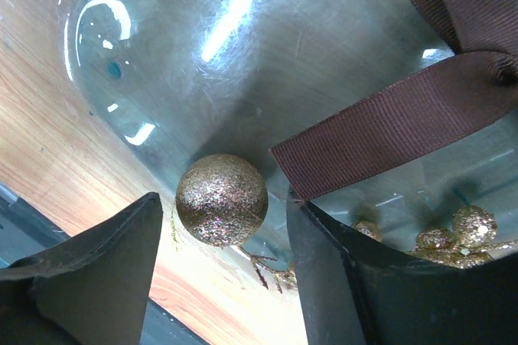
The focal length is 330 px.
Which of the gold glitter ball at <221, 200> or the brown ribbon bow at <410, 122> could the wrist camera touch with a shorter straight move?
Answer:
The brown ribbon bow.
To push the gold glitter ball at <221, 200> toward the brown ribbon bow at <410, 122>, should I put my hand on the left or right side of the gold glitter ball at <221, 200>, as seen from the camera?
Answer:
Left.
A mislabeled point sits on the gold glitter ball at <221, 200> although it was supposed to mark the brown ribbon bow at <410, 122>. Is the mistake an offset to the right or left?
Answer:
Left.
